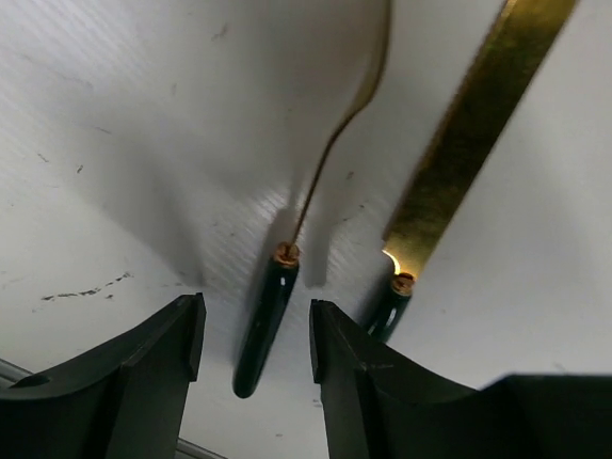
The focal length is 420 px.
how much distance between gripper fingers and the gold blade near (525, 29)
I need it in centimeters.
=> roughly 10.9 cm
